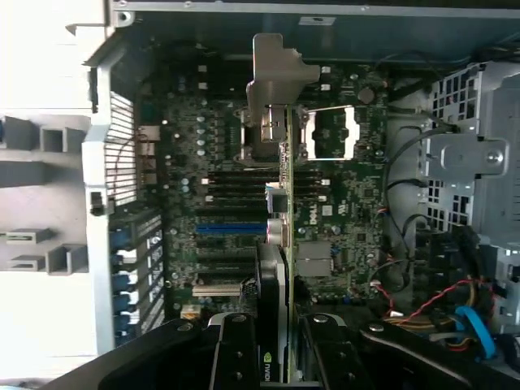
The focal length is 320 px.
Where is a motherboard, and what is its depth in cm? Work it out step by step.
Location: (217, 170)
Edge pixels: (145, 183), (381, 188)
Size in the image = sqrt((381 - 145)^2 + (188 - 183)^2) = 236 px
True size: about 29.8 cm
Distance = focal length * true size / size in the image = 320 * 29.8 / 236 = 40.4 cm
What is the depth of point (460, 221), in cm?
36.0
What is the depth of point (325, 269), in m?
0.42
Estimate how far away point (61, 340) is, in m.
0.44
